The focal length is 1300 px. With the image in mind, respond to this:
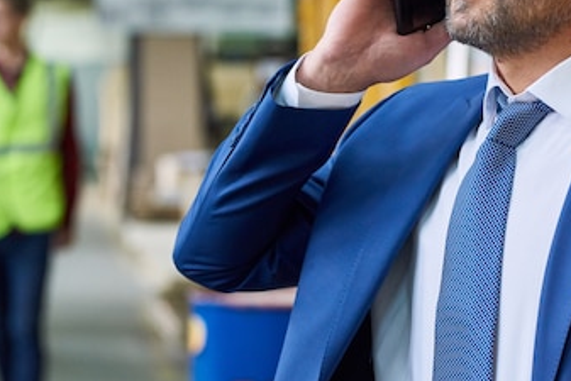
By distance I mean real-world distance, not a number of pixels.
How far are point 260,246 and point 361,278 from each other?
0.54ft

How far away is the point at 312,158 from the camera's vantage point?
1.60 meters

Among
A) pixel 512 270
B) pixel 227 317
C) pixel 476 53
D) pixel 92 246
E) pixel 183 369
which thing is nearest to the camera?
pixel 512 270

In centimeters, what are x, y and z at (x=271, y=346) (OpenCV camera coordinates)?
(-4, 44, 368)

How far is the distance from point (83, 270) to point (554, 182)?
10734mm

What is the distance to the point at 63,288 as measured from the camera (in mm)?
10688

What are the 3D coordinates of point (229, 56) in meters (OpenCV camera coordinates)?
(-0.82, -1.98, 19.22)

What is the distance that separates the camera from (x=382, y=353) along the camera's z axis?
169 cm

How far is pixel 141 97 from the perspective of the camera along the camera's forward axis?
1477cm

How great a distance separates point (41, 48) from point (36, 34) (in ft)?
1.00

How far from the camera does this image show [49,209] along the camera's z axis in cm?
512

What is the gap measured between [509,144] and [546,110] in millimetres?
57

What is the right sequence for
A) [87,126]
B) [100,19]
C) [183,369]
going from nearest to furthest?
[183,369]
[100,19]
[87,126]

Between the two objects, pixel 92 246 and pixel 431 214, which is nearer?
pixel 431 214

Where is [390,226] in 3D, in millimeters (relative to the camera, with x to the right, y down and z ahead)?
(127, 43, 1597)

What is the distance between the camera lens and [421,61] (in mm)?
1609

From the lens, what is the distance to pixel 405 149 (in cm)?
165

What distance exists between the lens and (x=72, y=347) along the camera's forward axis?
802 centimetres

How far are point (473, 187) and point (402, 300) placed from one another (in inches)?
8.9

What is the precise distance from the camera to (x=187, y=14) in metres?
11.4

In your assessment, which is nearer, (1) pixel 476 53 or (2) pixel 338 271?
(2) pixel 338 271

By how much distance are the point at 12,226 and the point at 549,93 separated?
12.7 ft
